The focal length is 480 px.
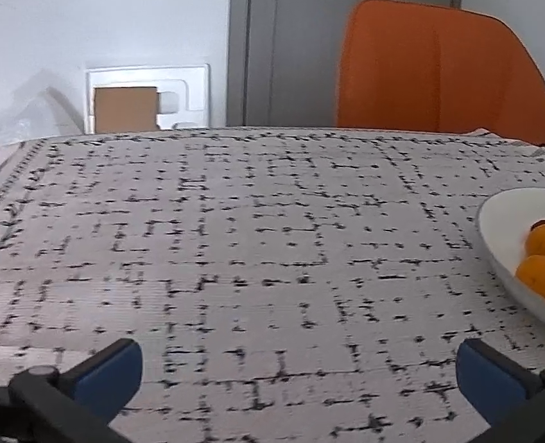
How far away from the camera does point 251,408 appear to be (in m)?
0.24

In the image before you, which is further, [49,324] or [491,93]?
[491,93]

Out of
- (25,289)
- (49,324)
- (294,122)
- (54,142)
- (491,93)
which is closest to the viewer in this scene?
(49,324)

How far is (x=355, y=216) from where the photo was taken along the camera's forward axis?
15.80 inches

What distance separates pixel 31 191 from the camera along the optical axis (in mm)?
426

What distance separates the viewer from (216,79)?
171.2 centimetres

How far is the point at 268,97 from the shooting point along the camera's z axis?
69.85 inches

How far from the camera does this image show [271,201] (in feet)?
1.38

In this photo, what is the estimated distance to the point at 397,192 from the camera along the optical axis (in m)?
0.45

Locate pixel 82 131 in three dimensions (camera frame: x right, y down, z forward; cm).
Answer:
(-73.5, -34.7, 172.2)

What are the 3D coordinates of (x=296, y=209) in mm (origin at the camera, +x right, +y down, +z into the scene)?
(21, -10, 409)

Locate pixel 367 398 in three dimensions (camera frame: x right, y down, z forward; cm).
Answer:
(5.1, 9.7, 24.7)

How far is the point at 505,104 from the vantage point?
0.85 m

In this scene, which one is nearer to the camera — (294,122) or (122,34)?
(122,34)

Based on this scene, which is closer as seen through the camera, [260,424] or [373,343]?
[260,424]

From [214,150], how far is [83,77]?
1380 millimetres

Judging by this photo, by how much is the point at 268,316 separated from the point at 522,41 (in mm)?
1414

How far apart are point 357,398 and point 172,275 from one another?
0.492 feet

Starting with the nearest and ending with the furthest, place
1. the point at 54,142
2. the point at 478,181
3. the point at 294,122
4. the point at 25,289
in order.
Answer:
the point at 25,289
the point at 478,181
the point at 54,142
the point at 294,122

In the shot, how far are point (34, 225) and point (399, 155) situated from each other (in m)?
0.39

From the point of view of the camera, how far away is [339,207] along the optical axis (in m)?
0.42

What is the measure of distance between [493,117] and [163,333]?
814 millimetres

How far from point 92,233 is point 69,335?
4.54 inches
